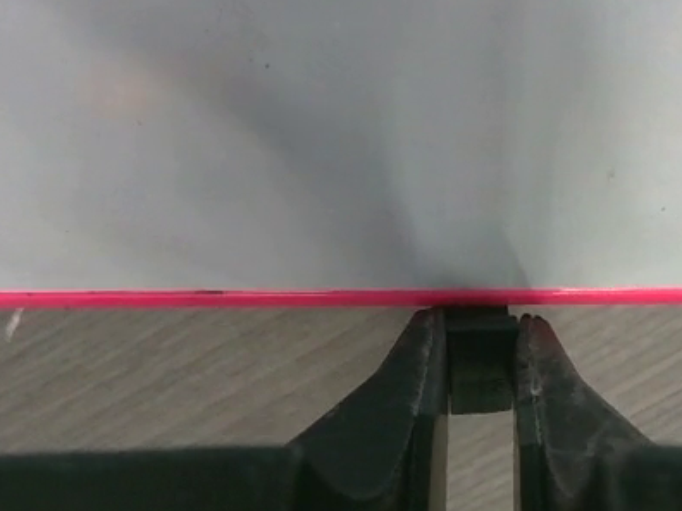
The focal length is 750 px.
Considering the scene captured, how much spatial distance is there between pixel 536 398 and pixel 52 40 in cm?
11.7

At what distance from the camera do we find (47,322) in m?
0.179

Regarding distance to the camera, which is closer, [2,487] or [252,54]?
[2,487]

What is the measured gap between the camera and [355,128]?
15.3cm

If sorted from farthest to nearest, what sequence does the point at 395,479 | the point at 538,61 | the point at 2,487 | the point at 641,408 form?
the point at 641,408 > the point at 538,61 > the point at 395,479 > the point at 2,487

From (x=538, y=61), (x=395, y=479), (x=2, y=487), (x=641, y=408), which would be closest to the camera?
(x=2, y=487)

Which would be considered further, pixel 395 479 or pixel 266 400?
pixel 266 400

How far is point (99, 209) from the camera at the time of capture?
167 mm

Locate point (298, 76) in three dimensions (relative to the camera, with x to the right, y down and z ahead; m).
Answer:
(-0.008, -0.035, 0.151)

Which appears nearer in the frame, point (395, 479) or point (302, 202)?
point (395, 479)

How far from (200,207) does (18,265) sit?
42mm

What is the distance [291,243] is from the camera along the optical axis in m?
0.164

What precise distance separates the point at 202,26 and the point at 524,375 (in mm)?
92

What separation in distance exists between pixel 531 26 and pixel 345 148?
0.045m

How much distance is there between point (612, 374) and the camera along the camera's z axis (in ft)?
0.546

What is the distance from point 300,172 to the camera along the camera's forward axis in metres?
0.158

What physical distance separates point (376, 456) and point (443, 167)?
0.084 metres

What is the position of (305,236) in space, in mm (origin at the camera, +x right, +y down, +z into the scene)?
(-7, -4, 162)

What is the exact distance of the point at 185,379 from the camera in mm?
179

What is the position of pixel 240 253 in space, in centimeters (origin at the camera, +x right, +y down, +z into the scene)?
(-2.0, 0.0, 16.6)

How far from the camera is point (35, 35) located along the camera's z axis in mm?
156

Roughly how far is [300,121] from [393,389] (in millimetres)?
69

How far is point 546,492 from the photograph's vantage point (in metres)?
0.068
